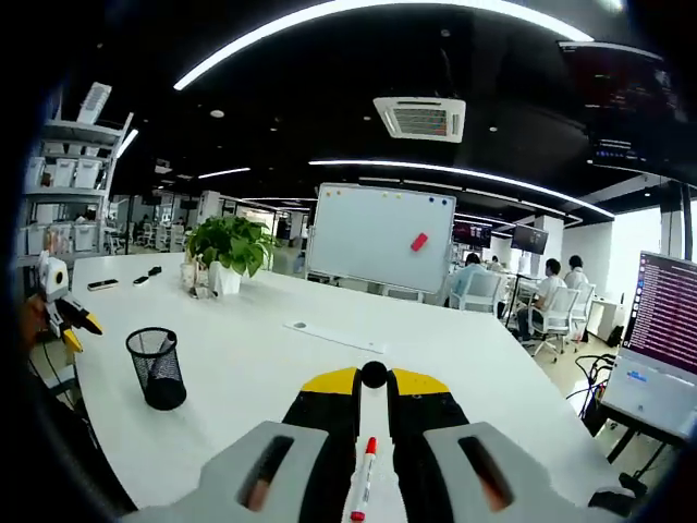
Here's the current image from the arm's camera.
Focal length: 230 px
Query: Say which is more distant from the camera: the smooth white glossy table at x=251, y=360 or pixel x=474, y=161. Tell me briefly.
Result: Looks like pixel x=474, y=161.
Query: What's the distance from my viewpoint to the white rectangular whiteboard at x=379, y=236, in m? Tell me briefly.
Result: About 1.41 meters from the camera.
Query: Judging from the image, how far is the smooth white glossy table at x=251, y=360 from the white rectangular whiteboard at x=379, y=236, in m? Tell me briefly.
Result: roughly 1.13 meters
Query: From the viewpoint of this shot, is the dark-capped whiteboard marker at x=374, y=374 under 0.047 meters away?
Result: nope
Query: how far away is the dark-capped whiteboard marker at x=374, y=374 from pixel x=455, y=159
Answer in m. Tell me briefly.
Result: approx 4.12 meters
Query: Which is closest to the camera between pixel x=175, y=231 and pixel x=182, y=265? Tell me briefly.
Result: Pixel x=182, y=265, it seems.
Query: Need depth of pixel x=192, y=265 from the camera. Answer in m. Answer in a sentence.
Result: Pixel x=192, y=265 sits about 0.74 meters away.
Query: which of pixel x=404, y=256 and pixel x=455, y=159 does the camera see from farther away
Answer in a sentence.
Result: Pixel x=455, y=159 is further away.
